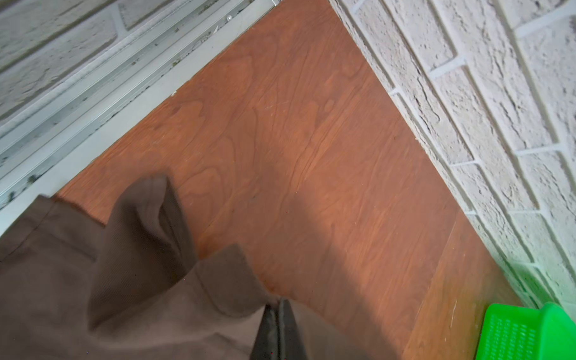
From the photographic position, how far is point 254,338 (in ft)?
0.777

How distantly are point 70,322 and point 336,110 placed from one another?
0.391 m

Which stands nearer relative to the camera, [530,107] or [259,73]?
[259,73]

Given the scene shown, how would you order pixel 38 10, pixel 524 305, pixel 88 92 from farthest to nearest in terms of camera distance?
1. pixel 524 305
2. pixel 88 92
3. pixel 38 10

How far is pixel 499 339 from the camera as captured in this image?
456 mm

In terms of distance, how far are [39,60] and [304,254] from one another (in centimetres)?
33.8

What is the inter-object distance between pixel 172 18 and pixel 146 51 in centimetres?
5.8

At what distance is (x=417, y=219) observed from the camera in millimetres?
416

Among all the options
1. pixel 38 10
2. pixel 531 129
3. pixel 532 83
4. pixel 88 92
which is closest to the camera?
pixel 38 10

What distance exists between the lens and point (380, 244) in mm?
368

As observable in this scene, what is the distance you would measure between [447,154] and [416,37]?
22.4 cm

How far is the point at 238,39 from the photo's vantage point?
284mm

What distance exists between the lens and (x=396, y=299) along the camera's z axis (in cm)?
37.5

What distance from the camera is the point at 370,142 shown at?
37.5cm

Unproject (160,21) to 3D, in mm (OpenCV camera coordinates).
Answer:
(-165, -191, 275)

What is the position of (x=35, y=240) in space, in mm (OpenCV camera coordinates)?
(-227, 50, 181)

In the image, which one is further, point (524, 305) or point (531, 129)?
point (524, 305)

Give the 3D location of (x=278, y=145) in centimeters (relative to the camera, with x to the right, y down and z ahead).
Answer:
(-1.4, -4.3, 29.6)

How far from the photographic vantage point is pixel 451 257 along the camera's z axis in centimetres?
45.9

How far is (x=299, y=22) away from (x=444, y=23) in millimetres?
200

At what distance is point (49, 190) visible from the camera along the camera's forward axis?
0.196 m

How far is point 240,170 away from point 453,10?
34.0cm

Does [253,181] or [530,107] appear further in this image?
[530,107]
